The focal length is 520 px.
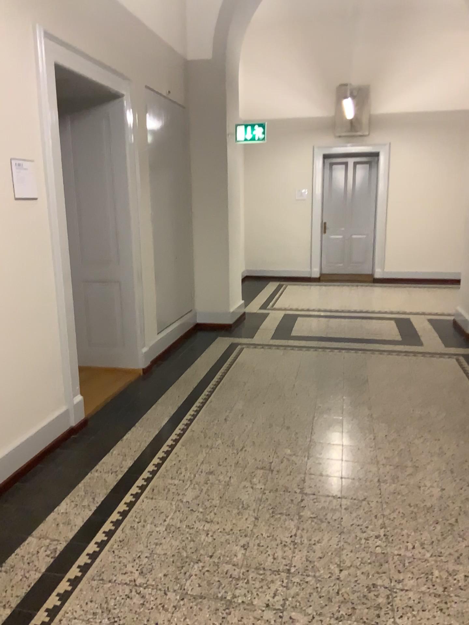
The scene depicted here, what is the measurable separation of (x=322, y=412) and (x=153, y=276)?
210cm

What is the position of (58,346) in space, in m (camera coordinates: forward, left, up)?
(3.28, 1.11, -0.26)

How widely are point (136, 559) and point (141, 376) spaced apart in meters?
2.36

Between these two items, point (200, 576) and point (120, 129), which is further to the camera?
point (120, 129)

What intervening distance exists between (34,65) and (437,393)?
358 centimetres

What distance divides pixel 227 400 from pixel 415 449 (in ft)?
4.64

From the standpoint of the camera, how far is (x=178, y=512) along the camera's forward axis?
8.30 feet

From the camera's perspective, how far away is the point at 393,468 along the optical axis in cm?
293

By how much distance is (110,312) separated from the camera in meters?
4.55

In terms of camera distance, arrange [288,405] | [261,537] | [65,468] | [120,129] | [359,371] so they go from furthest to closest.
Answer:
[359,371] → [120,129] → [288,405] → [65,468] → [261,537]

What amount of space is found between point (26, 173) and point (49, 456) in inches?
65.2

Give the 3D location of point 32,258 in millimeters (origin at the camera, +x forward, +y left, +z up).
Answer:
(3012, 1174, 273)

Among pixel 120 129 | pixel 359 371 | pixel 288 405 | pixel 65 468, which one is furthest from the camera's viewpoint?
pixel 359 371

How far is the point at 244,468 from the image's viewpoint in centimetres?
295

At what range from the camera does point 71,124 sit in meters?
4.29

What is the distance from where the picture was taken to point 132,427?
11.5ft

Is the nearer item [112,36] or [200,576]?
[200,576]

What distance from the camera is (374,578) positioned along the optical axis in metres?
2.09

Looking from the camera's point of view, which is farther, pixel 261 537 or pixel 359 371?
pixel 359 371

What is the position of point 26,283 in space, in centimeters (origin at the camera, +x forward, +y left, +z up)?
(299, 119, 13)

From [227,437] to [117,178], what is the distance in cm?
232

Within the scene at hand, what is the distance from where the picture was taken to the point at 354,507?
256 centimetres

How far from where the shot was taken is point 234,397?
400 cm
